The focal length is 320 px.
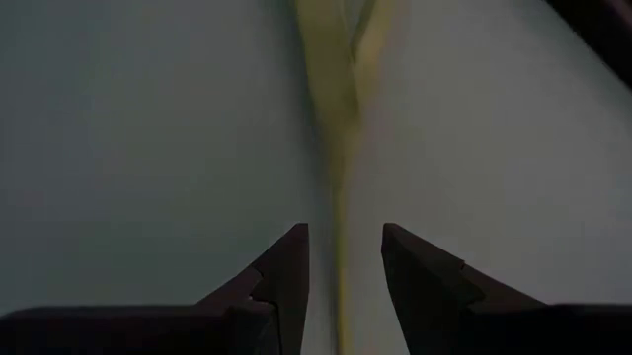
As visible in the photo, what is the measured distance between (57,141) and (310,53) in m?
0.086

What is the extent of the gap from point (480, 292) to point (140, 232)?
0.100 m

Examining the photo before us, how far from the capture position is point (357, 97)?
0.124 m

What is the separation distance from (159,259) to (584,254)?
0.703 feet

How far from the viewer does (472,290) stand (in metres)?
0.061

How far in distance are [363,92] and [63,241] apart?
0.114m

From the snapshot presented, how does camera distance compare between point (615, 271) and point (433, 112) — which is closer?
point (433, 112)

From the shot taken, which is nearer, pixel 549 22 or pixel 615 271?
pixel 549 22

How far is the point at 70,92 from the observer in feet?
0.312

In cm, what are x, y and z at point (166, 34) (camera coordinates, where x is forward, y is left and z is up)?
(10.2, 4.9, 4.7)

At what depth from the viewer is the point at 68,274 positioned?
0.100 meters

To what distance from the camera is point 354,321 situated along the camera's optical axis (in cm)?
13.4

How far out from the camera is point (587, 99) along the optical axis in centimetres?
16.8

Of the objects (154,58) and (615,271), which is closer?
(154,58)

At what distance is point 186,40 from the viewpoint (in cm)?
10.4

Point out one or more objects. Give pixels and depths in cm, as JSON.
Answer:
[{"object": "flower stem", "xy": [341, 187], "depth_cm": 12.7}]

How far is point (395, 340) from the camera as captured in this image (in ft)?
0.465

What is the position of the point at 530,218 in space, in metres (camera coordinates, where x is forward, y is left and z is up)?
(0.162, -0.109, -0.019)
